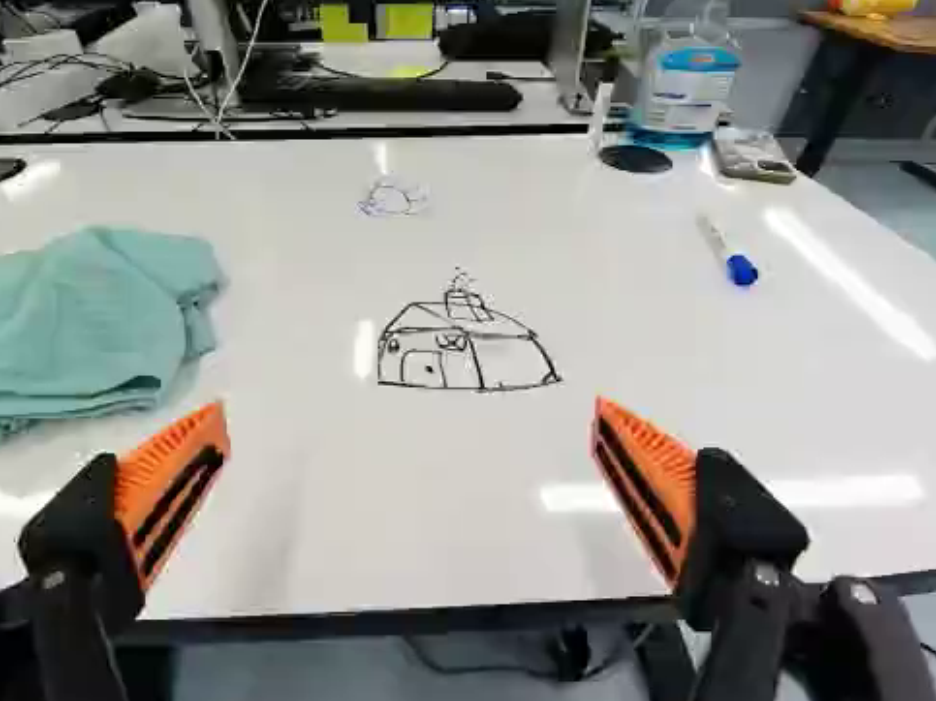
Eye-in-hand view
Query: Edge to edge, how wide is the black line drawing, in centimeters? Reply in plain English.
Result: The width across the black line drawing works out to 11.4 cm.
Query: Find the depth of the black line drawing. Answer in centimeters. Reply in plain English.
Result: The estimated depth of the black line drawing from the camera is 33.7 cm.
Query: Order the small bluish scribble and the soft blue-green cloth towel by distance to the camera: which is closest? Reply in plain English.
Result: Between the small bluish scribble and the soft blue-green cloth towel, the lens is nearest to the soft blue-green cloth towel.
